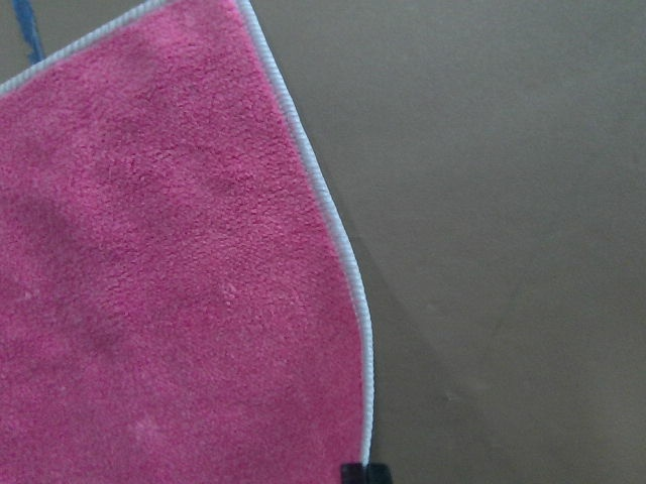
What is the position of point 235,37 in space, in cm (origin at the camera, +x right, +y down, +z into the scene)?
(-3.9, -8.9, 20.5)

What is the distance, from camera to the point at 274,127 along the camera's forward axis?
0.20 meters

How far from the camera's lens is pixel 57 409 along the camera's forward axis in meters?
0.22

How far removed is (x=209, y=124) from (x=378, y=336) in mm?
117

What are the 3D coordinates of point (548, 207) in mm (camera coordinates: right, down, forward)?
(86, -13, 179)

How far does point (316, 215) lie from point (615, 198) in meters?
0.12

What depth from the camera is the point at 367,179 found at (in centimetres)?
19.3

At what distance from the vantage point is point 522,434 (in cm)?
18.0

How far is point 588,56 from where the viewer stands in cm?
17.7

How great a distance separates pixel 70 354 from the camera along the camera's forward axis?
216mm

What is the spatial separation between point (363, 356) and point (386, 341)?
0.036 ft

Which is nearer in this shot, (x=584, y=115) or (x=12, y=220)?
(x=584, y=115)

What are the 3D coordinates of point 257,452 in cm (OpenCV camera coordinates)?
(-2.8, 9.0, 19.9)

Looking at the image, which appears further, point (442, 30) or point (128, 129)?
point (128, 129)

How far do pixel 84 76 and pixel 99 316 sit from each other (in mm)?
112

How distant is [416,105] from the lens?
190 mm

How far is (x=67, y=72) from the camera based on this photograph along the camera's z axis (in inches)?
8.61

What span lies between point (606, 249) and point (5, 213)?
26.4 cm

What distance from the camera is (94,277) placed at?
8.44 inches

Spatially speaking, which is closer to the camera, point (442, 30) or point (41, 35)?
point (442, 30)

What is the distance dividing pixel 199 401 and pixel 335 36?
168 millimetres
